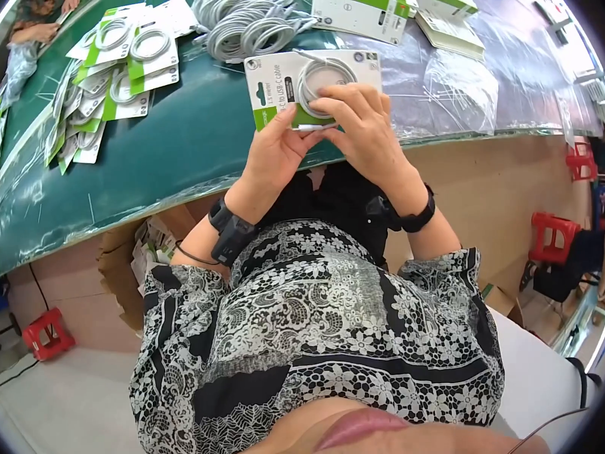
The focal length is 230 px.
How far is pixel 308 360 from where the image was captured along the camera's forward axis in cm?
17.5

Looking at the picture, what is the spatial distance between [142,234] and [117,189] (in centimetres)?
72.4

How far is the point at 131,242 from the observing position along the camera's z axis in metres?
0.910

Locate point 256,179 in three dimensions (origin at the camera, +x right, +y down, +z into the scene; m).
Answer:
(-0.057, -0.060, 0.284)

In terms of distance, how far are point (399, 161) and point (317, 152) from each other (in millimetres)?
151

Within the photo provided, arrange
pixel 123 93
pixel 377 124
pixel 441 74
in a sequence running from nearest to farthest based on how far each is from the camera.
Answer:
pixel 377 124 → pixel 123 93 → pixel 441 74

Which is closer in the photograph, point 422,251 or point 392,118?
point 422,251

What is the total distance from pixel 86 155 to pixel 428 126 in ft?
2.324

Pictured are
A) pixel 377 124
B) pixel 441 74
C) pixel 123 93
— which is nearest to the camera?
pixel 377 124

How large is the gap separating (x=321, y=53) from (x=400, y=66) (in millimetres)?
224

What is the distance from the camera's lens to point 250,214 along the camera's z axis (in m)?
0.299

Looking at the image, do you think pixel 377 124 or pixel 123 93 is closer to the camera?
pixel 377 124

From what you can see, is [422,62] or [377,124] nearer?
[377,124]

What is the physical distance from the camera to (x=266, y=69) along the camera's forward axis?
231 mm

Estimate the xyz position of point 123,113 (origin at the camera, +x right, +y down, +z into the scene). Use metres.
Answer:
(-0.341, -0.220, 0.308)

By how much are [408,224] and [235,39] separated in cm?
42.8

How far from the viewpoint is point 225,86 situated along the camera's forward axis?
1.107ft

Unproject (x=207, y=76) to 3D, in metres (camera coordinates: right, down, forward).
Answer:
(-0.168, -0.276, 0.333)

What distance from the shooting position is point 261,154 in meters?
0.263

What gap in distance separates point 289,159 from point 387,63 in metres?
0.289

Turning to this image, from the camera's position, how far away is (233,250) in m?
0.276

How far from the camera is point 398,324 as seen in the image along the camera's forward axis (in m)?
0.205

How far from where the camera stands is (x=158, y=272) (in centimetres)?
28.7
